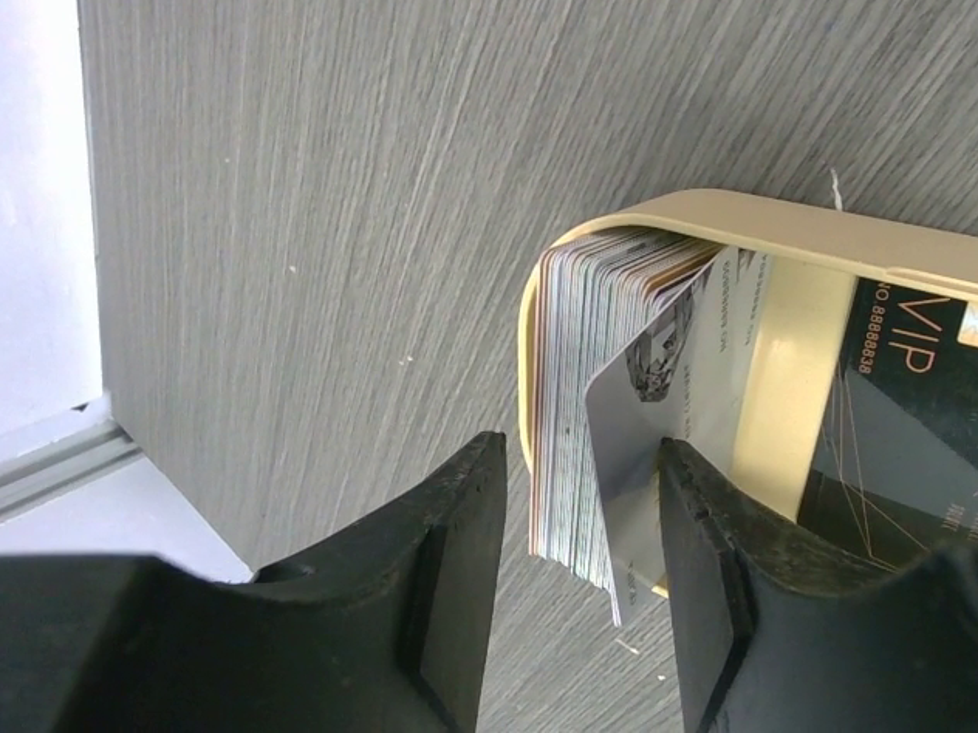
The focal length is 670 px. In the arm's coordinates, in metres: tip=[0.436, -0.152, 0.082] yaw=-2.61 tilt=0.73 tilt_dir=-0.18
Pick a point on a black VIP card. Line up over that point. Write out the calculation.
Black VIP card: at (955, 409)
Going straight down, the gripper lands at: (581, 444)
Offset right in the image ≈ 0.067 m
Offset up in the image ≈ 0.004 m
Image right, in the arm's axes = (cos(yaw), sin(yaw)) = (cos(-2.61), sin(-2.61)) = (-0.862, -0.507)
Image up, in the arm's axes = (-sin(yaw), cos(yaw)) = (0.507, -0.862)
Move = offset right · image right + offset up · image up = 0.067 · (-0.862, -0.507) + 0.004 · (0.507, -0.862) = (-0.056, -0.037) m
Target = tip + move = (0.436, -0.152) + (-0.056, -0.037) = (0.380, -0.189) m
Distance to move = √((-0.056)² + (-0.037)²) = 0.067 m
Lined up already (within 0.02 m)? 0.067 ≥ 0.02, so no
